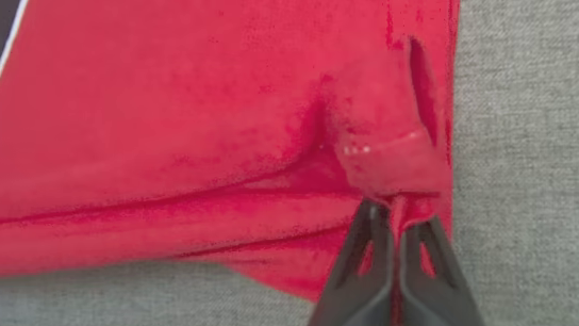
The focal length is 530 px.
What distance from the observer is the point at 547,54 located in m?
0.122

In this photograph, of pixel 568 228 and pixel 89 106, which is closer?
pixel 568 228

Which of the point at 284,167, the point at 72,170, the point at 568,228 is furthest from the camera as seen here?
the point at 72,170

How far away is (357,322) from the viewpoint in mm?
73

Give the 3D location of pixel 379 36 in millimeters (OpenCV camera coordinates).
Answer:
(24, -34, 139)

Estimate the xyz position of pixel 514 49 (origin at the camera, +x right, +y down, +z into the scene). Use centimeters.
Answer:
(5.7, -2.9, 12.6)

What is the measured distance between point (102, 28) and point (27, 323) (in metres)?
0.104

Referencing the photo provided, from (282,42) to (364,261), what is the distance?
0.081m

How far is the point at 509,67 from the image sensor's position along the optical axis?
0.126 meters

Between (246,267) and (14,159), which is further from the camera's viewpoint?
(14,159)

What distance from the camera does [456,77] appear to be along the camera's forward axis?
132mm

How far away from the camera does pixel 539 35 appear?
0.124 metres

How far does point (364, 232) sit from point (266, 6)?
0.090 metres

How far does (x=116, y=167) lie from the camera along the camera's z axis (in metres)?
0.164

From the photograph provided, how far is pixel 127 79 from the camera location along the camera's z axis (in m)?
0.173

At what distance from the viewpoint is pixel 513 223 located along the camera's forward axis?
121mm

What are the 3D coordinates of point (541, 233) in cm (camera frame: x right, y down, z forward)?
(6.0, 1.7, 11.8)

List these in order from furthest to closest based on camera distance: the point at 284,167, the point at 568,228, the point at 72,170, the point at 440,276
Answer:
the point at 72,170 → the point at 284,167 → the point at 568,228 → the point at 440,276

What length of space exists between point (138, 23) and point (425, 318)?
14.0 centimetres

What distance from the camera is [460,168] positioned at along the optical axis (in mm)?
129

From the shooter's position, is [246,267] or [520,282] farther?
[246,267]

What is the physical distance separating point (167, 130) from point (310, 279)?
61 millimetres

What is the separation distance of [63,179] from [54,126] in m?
0.019
